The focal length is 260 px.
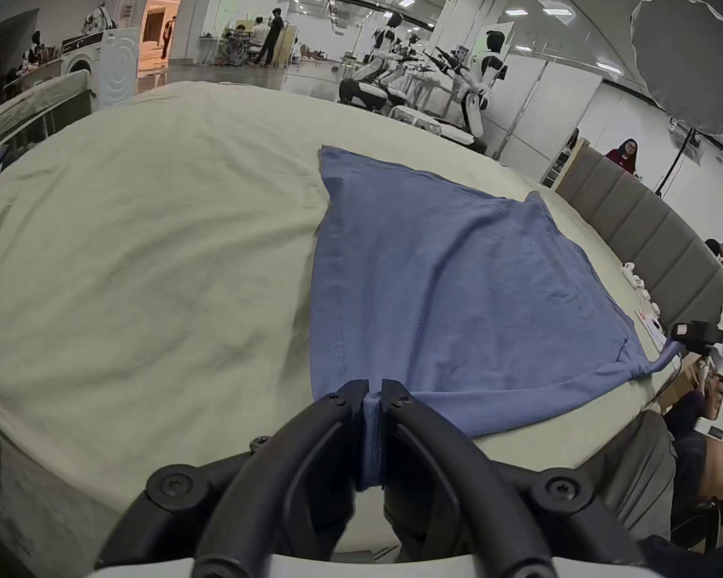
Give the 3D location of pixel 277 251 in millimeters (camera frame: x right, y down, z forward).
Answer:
(-75, -33, 225)

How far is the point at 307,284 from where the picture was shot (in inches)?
8.32

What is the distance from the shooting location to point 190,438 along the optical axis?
4.40 inches

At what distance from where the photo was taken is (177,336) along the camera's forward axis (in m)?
0.15

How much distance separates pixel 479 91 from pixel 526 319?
2630 millimetres

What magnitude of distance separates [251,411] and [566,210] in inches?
51.38

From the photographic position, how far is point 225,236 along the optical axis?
0.22 m

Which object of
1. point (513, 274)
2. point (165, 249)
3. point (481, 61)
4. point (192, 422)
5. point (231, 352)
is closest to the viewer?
point (192, 422)

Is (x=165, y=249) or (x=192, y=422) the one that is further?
(x=165, y=249)

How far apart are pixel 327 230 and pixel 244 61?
7.20m

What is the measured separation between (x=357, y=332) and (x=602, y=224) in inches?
52.94

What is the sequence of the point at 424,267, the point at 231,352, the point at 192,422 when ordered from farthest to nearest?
the point at 424,267, the point at 231,352, the point at 192,422

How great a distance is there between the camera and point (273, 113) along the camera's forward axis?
0.52 metres

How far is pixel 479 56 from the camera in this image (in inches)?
66.20

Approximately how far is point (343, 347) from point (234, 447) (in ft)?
0.30

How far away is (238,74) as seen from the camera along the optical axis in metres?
3.56

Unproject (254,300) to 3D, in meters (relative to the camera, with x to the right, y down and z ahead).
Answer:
(-0.080, 0.009, 0.186)

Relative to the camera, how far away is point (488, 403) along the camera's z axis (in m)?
0.15

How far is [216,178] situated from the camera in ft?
0.89

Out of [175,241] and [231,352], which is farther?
[175,241]

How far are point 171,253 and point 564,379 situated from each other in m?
0.38

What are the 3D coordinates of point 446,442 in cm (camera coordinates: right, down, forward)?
(2.5, 4.7, 6.8)

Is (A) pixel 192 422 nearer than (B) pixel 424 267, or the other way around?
(A) pixel 192 422
